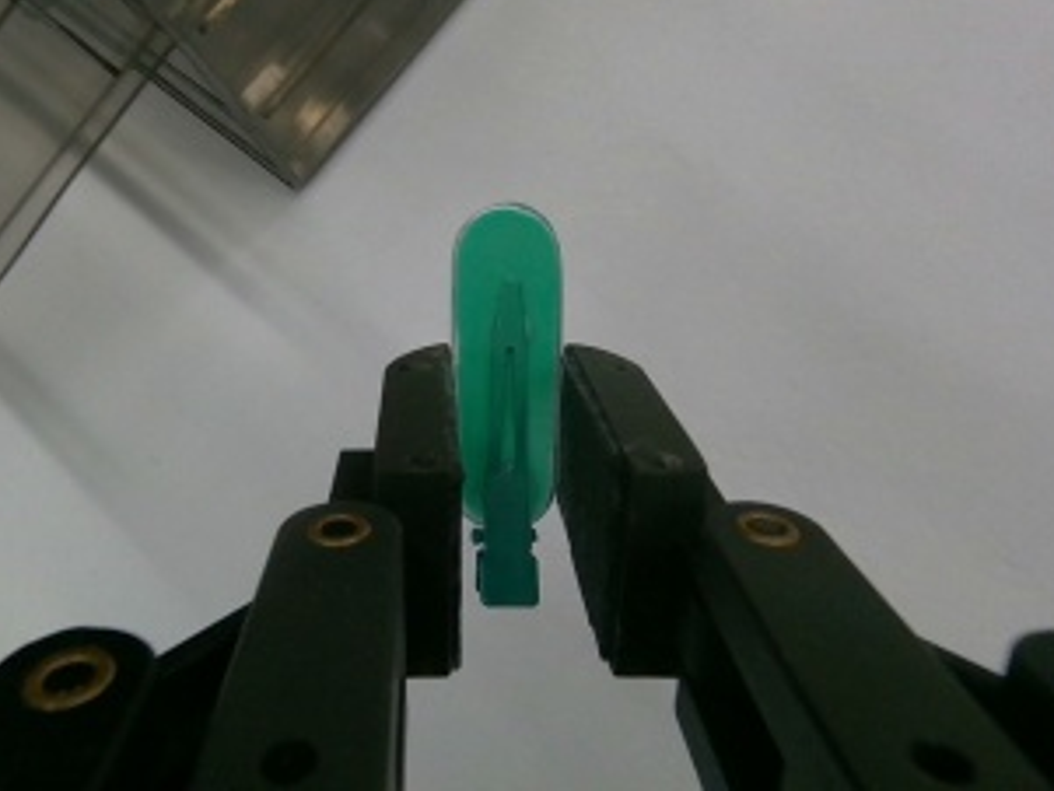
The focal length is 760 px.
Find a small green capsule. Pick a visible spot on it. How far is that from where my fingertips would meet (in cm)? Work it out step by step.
Where the fingertips would meet: pixel (507, 414), depth ≈ 11.2 cm
Small green capsule: pixel (509, 355), depth ≈ 9.2 cm
Ahead = object depth − fingertip depth = 9.2 − 11.2 = -2.0 cm
Right of the fingertips ≈ -0.1 cm
Down from the fingertips ≈ -0.8 cm
Distance = √(ahead² + right² + down²) = √((-2.0)² + (-0.1)² + (-0.8)²) = 2.2 cm
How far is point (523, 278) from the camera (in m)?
0.093
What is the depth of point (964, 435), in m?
0.178
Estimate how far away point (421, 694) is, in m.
0.187
